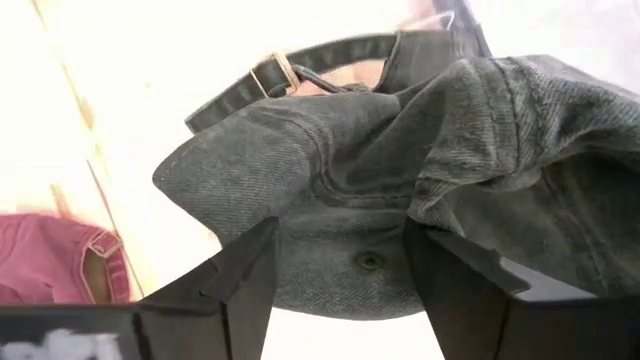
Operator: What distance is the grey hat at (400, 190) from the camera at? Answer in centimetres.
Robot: ~12.0 cm.
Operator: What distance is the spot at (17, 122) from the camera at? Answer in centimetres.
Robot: ~31.1 cm.
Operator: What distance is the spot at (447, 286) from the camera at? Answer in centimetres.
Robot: ~8.0 cm.
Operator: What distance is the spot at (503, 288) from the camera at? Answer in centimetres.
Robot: ~6.1 cm.
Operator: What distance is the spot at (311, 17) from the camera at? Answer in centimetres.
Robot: ~30.4 cm.
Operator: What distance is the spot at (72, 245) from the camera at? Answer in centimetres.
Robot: ~28.1 cm.
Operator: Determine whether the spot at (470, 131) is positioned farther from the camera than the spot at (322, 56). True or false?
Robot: False.
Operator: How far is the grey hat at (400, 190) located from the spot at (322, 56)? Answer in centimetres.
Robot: ~8.9 cm.
